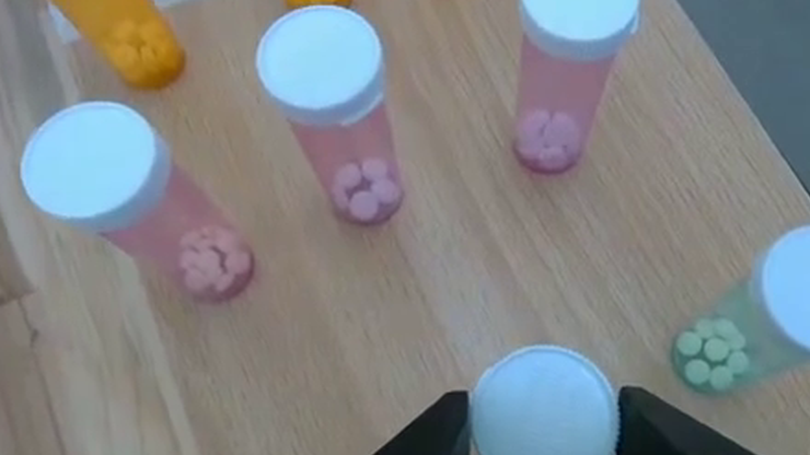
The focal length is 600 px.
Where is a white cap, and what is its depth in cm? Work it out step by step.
Position in the image: (96, 161)
Edge pixels: (47, 119), (142, 214)
Size in the image = √((142 - 47)² + (214 - 119)²) = 134 px
Actual size ≈ 2.7 cm
Distance = focal length × actual size / size in the image = 600 × 2.7 / 134 = 12.1 cm
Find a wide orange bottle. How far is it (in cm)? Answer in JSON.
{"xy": [107, 8], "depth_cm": 16.7}
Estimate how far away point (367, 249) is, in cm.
17.9
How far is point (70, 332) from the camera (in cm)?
31.9
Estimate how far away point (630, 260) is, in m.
0.179
